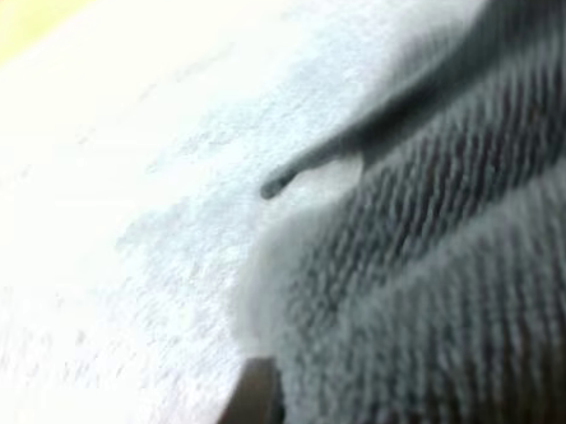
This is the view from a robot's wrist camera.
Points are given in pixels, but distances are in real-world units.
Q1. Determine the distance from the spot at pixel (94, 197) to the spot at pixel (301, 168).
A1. 14.4 centimetres

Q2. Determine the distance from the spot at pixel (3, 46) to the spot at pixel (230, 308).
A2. 28.2 centimetres

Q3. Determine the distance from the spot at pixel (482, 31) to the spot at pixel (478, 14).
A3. 0.9 centimetres

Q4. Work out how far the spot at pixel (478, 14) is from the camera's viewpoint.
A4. 24.9 centimetres

